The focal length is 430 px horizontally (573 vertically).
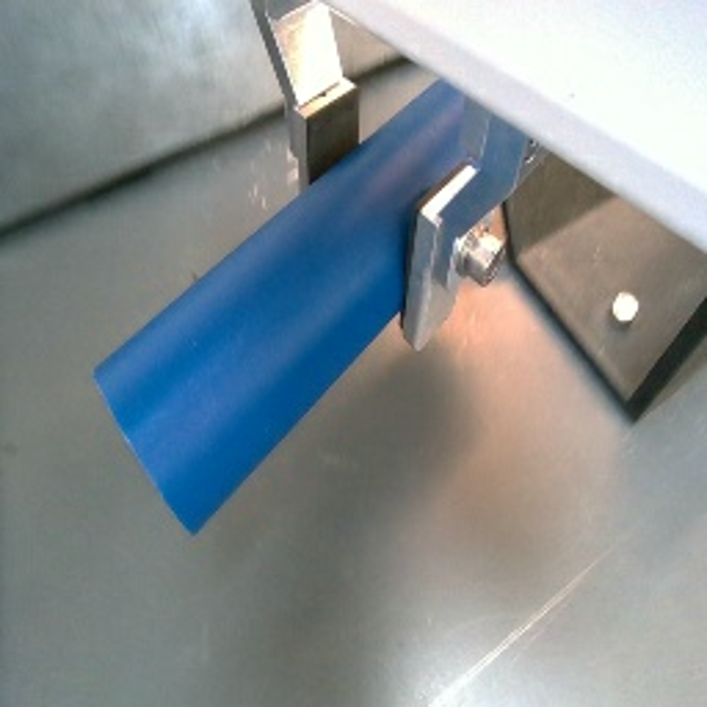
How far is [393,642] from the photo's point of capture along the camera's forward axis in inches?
5.81

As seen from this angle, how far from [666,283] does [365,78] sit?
0.668ft

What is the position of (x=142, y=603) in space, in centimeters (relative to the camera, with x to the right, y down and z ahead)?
(-7.3, 6.7, 15.5)

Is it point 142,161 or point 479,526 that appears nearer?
point 479,526

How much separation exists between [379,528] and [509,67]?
13.0 centimetres

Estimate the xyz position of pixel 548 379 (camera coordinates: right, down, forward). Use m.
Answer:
(0.090, 0.008, 0.191)

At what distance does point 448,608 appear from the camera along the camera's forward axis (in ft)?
0.498

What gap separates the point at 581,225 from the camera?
223 mm

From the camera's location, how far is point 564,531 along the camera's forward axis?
0.533 ft

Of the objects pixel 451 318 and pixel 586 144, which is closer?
pixel 586 144

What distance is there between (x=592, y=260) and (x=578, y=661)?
0.138 m

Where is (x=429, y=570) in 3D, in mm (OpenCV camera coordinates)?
(31, 59, 158)

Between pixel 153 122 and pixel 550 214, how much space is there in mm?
225

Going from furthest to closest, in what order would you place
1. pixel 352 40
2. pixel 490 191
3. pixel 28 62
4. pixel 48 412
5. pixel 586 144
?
pixel 352 40 > pixel 28 62 > pixel 48 412 > pixel 490 191 > pixel 586 144

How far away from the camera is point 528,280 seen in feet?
0.692

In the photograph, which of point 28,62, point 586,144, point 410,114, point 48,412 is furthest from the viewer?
point 28,62

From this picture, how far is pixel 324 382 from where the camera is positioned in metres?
0.132

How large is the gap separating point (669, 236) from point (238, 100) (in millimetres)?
247

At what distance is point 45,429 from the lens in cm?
18.6

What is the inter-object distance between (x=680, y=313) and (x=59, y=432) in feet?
0.921

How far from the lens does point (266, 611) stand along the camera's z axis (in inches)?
6.01

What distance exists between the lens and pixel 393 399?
0.620 feet

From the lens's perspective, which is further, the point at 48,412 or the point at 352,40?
the point at 352,40
